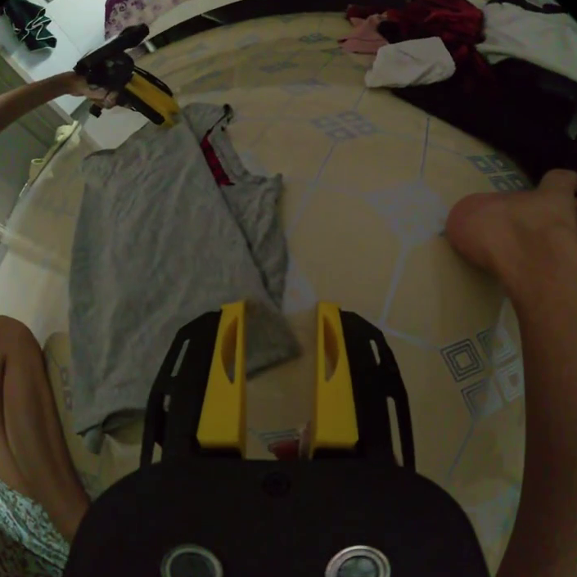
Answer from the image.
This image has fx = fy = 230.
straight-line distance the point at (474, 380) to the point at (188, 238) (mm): 297
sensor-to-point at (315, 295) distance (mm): 190
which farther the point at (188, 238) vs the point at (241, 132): point at (241, 132)
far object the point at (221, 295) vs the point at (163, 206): point at (163, 206)
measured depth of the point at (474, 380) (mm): 140
